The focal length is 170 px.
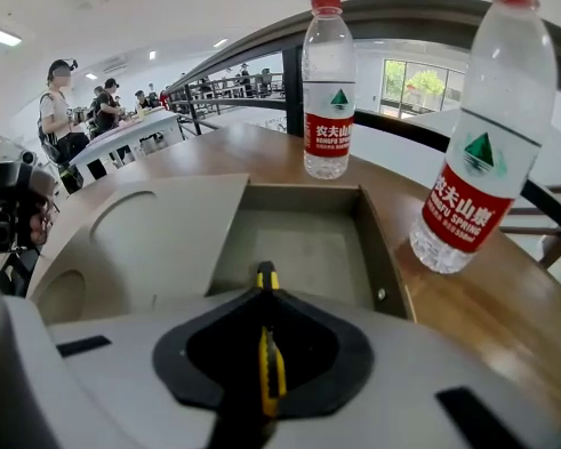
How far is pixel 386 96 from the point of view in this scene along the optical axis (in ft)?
14.686

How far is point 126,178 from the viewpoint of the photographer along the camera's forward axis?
31.1 centimetres

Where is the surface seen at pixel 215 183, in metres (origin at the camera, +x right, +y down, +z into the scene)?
(-0.067, -0.042, 0.167)

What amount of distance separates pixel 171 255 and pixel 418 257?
21.0cm

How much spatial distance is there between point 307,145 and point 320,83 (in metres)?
0.079

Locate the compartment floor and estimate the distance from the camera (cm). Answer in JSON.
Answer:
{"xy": [303, 247], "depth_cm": 16.1}

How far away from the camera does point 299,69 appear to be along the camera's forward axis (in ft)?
1.151

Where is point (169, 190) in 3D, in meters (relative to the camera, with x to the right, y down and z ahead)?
(-0.120, -0.035, 0.165)

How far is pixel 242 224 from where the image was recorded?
182 mm

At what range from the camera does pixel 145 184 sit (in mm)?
176

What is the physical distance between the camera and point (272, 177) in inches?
10.22

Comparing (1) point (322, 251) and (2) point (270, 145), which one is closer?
(1) point (322, 251)

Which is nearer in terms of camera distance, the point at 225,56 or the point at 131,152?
the point at 225,56

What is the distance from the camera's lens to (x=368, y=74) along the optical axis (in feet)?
13.876

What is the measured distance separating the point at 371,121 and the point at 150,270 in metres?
0.405

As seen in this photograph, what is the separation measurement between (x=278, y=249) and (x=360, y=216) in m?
0.085

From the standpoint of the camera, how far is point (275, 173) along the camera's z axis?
0.879 feet

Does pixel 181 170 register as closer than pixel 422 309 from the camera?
No
